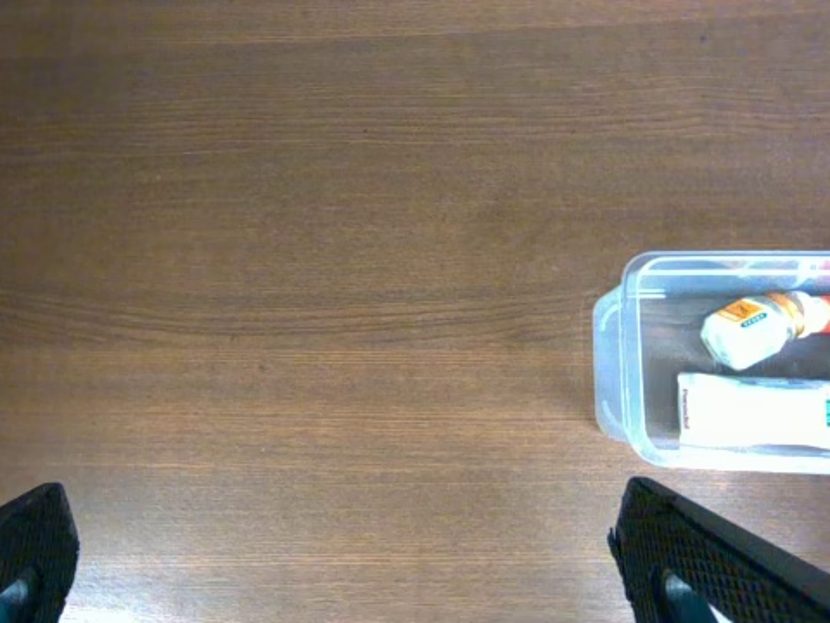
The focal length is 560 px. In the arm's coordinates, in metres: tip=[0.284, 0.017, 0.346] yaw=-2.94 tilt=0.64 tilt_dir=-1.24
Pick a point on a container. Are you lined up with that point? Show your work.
Container: pixel (638, 395)
Spot straight below the gripper: (391, 435)
Offset right in the image ~ 0.153 m
Offset up in the image ~ 0.030 m
Image right, in the arm's axes = (cos(yaw), sin(yaw)) = (cos(-2.94), sin(-2.94)) = (-0.980, -0.200)
Image up, in the arm's axes = (-sin(yaw), cos(yaw)) = (0.200, -0.980)
Move = offset right * image right + offset up * image up = 0.153 * (-0.980, -0.200) + 0.030 * (0.200, -0.980) = (-0.144, -0.060) m
Goal = tip + move = (0.284, 0.017) + (-0.144, -0.060) = (0.140, -0.043) m
Length of the move = sqrt((-0.144)**2 + (-0.060)**2) = 0.156 m
Lined up (within 0.02 m)? 0.156 >= 0.02, so no
